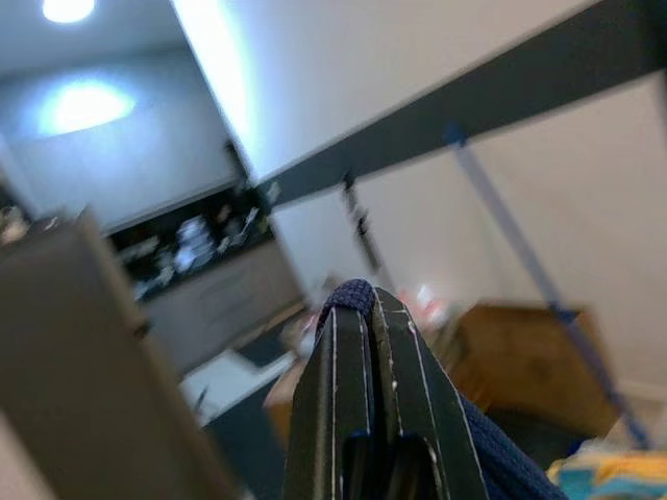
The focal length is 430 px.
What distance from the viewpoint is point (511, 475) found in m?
0.089

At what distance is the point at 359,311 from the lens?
92mm

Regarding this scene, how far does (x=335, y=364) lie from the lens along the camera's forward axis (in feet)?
0.248

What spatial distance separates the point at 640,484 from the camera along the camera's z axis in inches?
20.99

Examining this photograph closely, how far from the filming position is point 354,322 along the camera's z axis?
0.089 m

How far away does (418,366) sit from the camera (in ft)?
0.255

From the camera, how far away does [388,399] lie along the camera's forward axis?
0.071m

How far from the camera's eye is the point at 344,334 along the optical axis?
85mm

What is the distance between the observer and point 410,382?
7.3 cm
